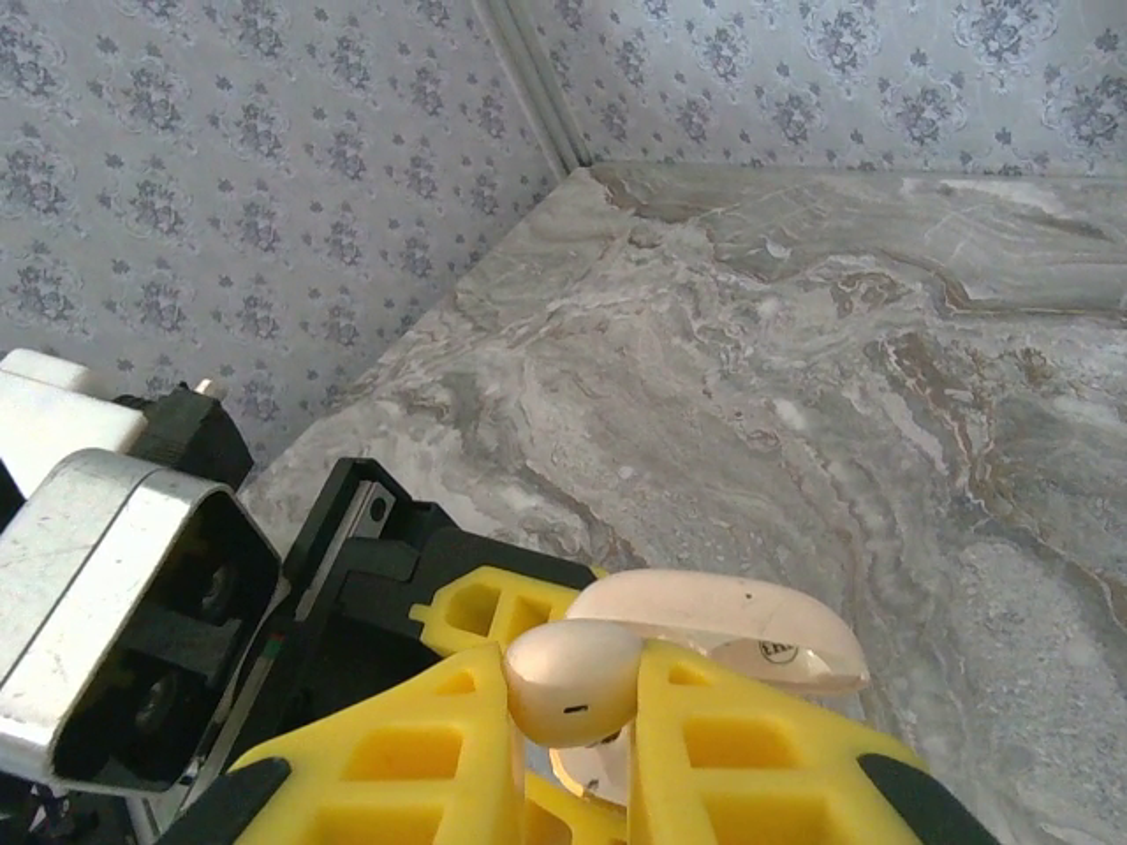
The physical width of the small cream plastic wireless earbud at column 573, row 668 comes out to 1.5 centimeters.
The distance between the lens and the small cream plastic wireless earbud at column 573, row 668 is 8.2 centimeters.
